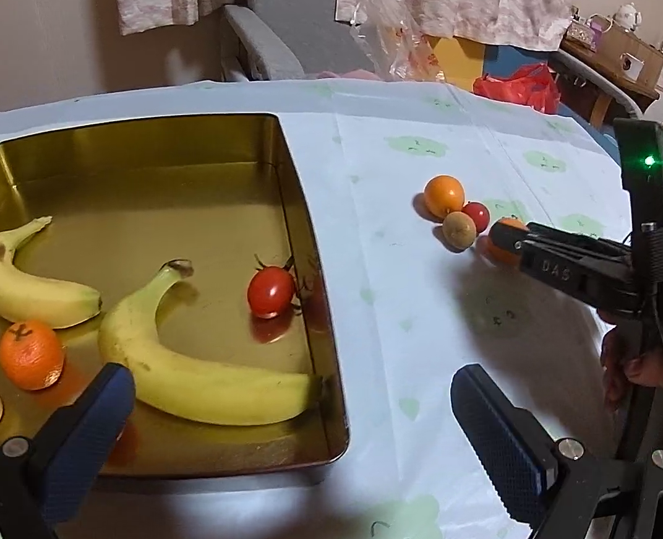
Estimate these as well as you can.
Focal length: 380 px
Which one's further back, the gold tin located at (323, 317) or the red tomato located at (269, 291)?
The red tomato.
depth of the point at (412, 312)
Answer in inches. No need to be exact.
10in.
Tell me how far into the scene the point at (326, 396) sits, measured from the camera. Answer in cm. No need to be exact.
17cm.
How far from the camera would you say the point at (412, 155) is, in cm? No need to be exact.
38cm.
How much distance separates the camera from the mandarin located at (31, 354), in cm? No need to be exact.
15cm.
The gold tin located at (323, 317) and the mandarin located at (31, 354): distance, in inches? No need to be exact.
6in.
